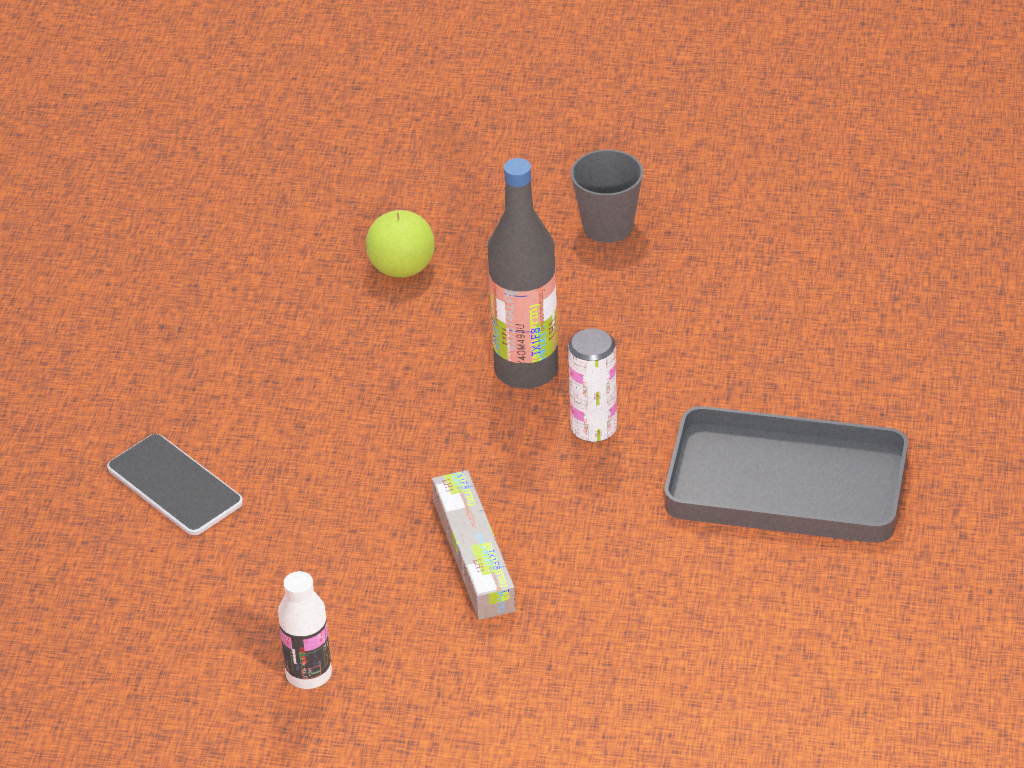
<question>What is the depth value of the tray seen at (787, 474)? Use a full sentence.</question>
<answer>The tray seen at (787, 474) has a depth from the camera of 3.58 m.</answer>
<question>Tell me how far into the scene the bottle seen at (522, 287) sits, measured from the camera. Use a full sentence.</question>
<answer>Looking through the camera, the bottle seen at (522, 287) is about 3.60 m away.</answer>
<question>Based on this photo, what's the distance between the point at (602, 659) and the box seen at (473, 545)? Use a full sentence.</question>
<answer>The actual distance between the point at (602, 659) and the box seen at (473, 545) is close to 0.20 m.</answer>
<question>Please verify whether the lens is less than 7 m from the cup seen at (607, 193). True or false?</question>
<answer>true</answer>
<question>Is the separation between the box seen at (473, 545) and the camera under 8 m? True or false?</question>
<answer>true</answer>
